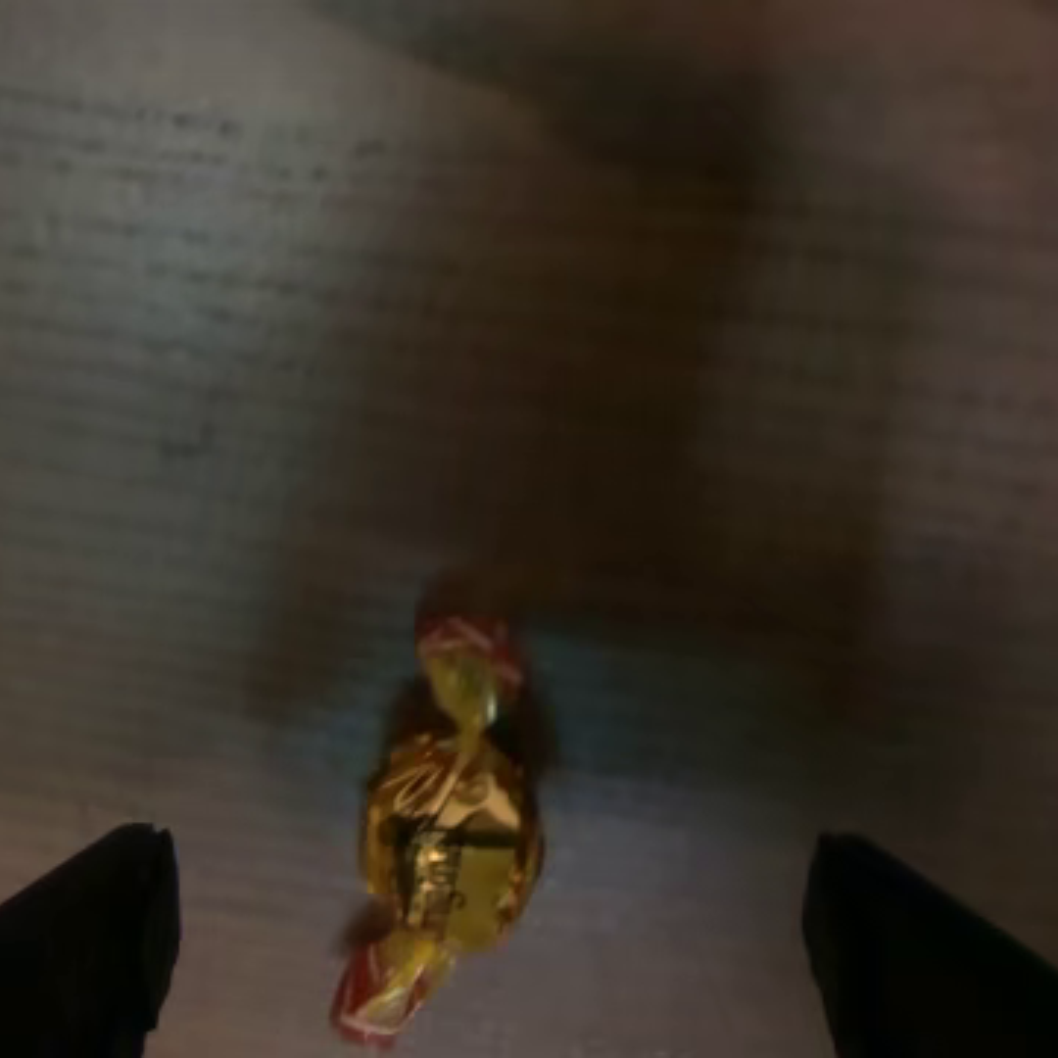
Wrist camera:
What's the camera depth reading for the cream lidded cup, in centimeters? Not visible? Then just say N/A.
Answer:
N/A
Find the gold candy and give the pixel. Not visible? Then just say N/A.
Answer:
(445,824)
